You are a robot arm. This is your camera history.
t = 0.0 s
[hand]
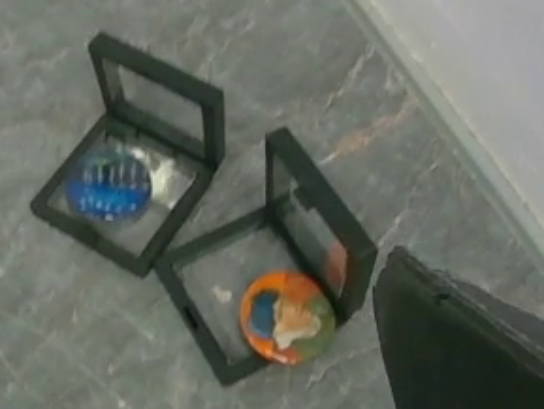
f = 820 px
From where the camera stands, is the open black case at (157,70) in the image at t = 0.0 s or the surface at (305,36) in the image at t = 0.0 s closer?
the open black case at (157,70) in the image at t = 0.0 s
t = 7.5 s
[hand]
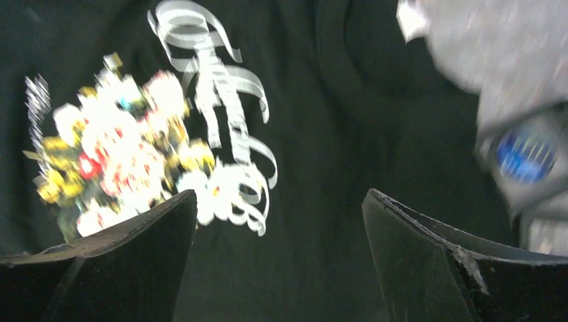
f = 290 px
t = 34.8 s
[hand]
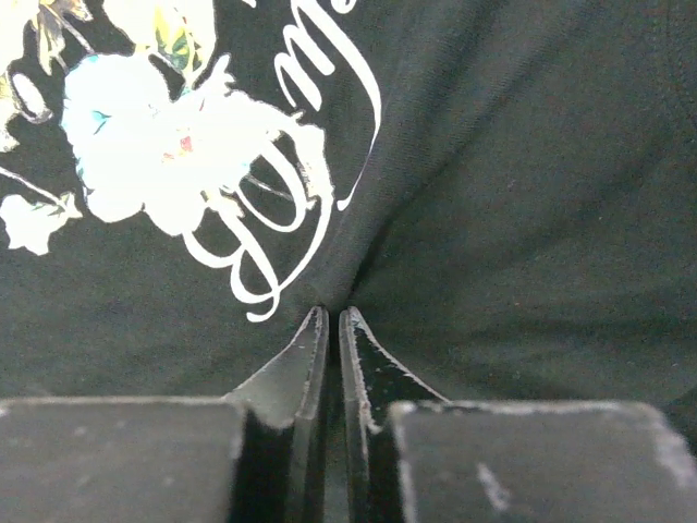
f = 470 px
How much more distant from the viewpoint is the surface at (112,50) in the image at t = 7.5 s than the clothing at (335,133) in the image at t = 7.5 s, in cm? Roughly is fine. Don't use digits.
five centimetres
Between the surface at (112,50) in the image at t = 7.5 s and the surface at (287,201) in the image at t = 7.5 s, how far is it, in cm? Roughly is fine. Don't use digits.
twenty-five centimetres
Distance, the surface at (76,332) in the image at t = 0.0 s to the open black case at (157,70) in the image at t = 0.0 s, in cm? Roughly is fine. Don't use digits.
thirteen centimetres
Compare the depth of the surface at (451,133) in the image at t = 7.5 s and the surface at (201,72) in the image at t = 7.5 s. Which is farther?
the surface at (201,72) in the image at t = 7.5 s
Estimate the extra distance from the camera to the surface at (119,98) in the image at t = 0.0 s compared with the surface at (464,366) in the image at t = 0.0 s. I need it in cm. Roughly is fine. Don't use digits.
thirty-one centimetres
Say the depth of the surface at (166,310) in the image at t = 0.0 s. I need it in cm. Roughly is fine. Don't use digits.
thirty-nine centimetres
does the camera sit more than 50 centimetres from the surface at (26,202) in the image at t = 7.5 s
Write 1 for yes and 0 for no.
0
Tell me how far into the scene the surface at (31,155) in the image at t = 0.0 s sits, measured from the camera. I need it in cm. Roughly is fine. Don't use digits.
forty-two centimetres
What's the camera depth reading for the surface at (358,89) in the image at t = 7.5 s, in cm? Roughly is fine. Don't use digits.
twenty-six centimetres
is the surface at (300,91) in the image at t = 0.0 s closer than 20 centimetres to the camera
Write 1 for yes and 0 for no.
0
